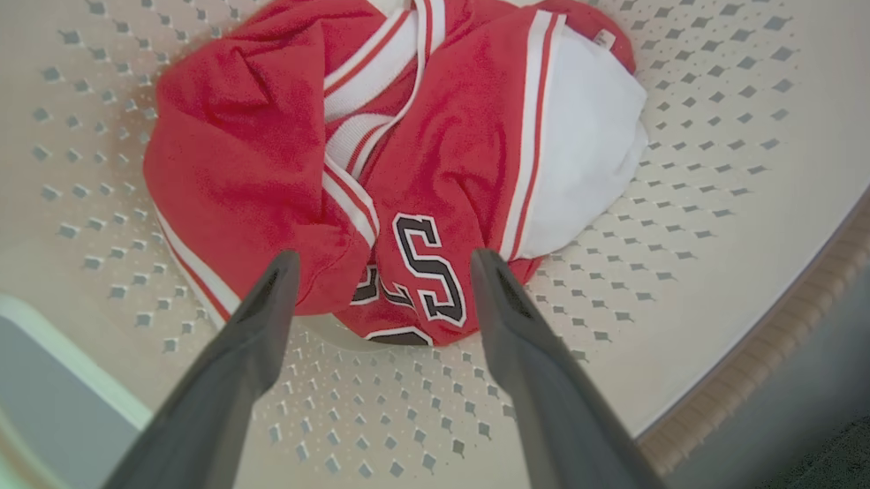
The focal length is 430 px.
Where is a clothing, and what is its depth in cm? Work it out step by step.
Position in the image: (382, 142)
Opposite edges: (152, 137), (626, 184)
Size in the image = sqrt((626 - 152)^2 + (184 - 137)^2) = 476 px
True size ≈ 22.9 cm
Depth = focal length * true size / size in the image = 430 * 22.9 / 476 = 20.7 cm
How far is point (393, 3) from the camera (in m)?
0.225
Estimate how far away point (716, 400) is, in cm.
14.2
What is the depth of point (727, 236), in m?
0.178
